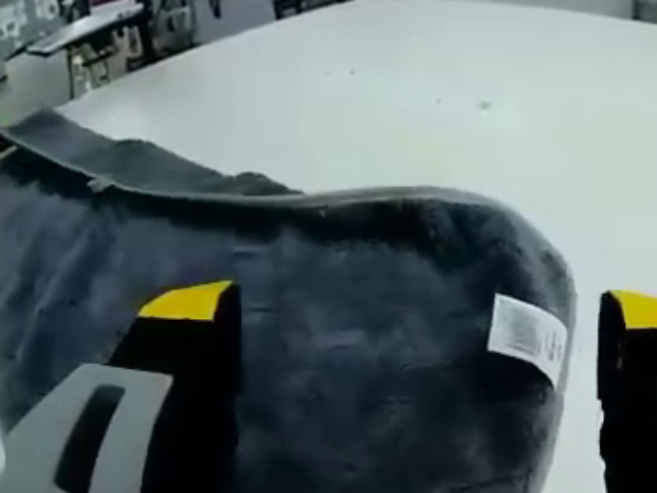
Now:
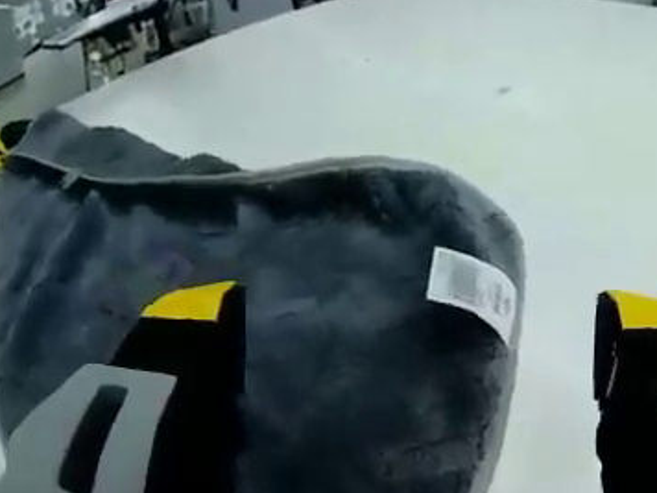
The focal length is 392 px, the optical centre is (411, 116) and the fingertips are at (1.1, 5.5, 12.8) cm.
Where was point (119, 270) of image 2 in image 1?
[136, 289]
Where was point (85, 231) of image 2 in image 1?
[87, 245]
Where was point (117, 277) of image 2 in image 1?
[134, 297]
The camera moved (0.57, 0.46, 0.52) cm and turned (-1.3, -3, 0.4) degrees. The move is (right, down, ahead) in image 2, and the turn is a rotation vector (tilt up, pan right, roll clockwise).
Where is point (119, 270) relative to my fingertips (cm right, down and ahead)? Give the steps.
In image 1: (136, 289)
Lens distortion: too large to triangulate
Estimated depth ≈ 18.0 cm
Right of the camera ≈ -18.3 cm
Down from the camera ≈ 9.6 cm
From the fingertips = (right, down, depth) - fingertips = (-18.3, 9.6, 18.0) - (1.1, 5.5, 12.8) = (-19.4, 4.1, 5.2) cm
Between the fingers? no
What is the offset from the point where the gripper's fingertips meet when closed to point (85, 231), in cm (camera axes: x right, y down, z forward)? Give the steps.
In image 1: (87, 245)
Lens distortion: too large to triangulate
Estimated depth ≈ 20.7 cm
Right of the camera ≈ -24.3 cm
Down from the camera ≈ 8.6 cm
From the fingertips = (right, down, depth) - fingertips = (-24.3, 8.6, 20.7) - (1.1, 5.5, 12.8) = (-25.4, 3.1, 7.9) cm
Between the fingers? no
